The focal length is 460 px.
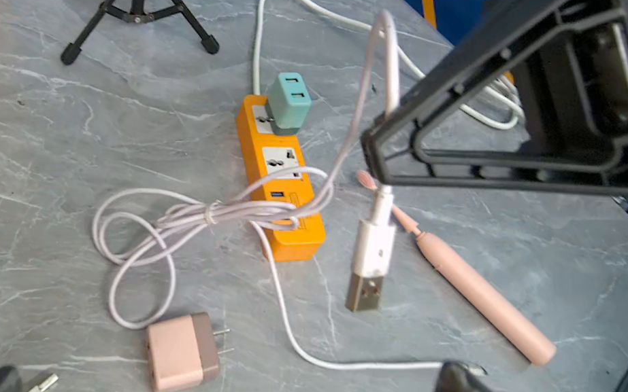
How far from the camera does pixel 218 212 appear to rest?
0.405 metres

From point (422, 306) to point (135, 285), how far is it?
0.259 meters

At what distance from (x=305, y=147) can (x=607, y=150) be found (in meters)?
0.366

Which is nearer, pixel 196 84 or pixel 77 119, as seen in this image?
pixel 77 119

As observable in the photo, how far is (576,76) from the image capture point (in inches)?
5.77

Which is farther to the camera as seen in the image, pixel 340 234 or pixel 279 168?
pixel 340 234

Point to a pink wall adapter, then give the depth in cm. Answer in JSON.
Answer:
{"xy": [183, 356], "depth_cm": 32.3}

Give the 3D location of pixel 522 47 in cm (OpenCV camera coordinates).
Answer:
(5.9, -4.1, 14.2)

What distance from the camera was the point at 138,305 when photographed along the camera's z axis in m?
0.350

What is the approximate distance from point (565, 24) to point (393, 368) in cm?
32.9

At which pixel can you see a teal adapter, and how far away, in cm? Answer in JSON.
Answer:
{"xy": [288, 101], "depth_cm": 41.8}

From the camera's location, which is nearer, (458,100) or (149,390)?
(458,100)

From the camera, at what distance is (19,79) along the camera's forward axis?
39.6 centimetres

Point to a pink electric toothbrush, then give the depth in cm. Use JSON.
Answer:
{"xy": [475, 295], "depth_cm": 46.8}

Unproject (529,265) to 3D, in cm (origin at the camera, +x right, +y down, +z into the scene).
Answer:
(21.7, 6.2, 54.0)

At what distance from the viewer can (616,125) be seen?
0.483 feet

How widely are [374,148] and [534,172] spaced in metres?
0.049

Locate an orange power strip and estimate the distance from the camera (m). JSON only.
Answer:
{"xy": [278, 183], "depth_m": 0.424}

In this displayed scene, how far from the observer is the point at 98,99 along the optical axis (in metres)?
0.422

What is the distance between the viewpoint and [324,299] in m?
0.421

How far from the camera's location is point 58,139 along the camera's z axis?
384 mm
